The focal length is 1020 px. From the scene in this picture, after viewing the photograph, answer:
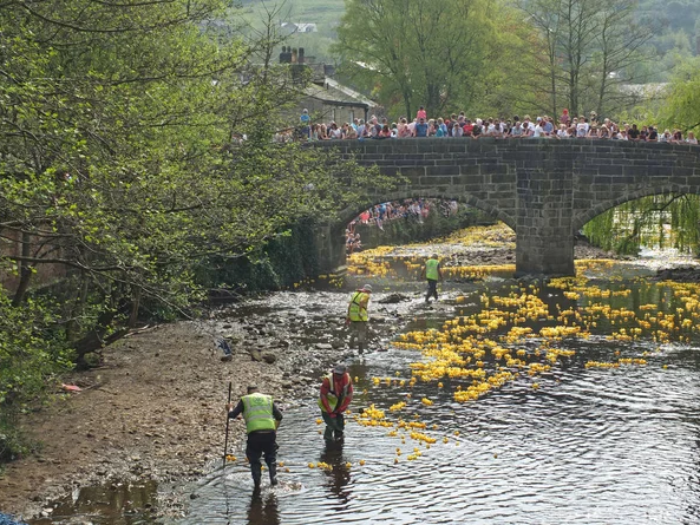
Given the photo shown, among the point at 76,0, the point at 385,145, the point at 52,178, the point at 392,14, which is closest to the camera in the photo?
the point at 52,178

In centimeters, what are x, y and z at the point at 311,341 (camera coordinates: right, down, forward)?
(-110, 222, 2878)

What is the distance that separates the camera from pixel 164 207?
756 inches

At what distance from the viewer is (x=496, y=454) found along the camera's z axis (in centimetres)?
1851

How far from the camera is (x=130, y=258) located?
15979 mm

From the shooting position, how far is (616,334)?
2981cm

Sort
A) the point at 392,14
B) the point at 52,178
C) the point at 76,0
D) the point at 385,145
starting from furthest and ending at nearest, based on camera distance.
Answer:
the point at 392,14 > the point at 385,145 > the point at 76,0 > the point at 52,178

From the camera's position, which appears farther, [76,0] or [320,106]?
[320,106]

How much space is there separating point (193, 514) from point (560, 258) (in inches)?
1119

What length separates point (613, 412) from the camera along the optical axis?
21294 mm

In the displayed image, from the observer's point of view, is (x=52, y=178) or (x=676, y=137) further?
(x=676, y=137)

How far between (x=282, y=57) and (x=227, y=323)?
101 feet

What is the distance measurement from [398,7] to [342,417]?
44.5 meters

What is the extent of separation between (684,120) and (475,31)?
18526 millimetres

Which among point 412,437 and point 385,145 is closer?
point 412,437

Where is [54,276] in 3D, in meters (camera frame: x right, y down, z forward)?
(-7.95, 0.38, 27.58)

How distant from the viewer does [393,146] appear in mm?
40936

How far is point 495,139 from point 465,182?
2.06 meters

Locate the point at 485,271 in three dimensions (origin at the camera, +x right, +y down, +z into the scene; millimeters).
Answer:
(5849, 407, 44090)

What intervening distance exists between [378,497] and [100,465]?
4.79 m

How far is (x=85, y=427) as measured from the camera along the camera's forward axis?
18.9m

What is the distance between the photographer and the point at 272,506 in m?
15.9

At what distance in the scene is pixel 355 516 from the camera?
1558 cm
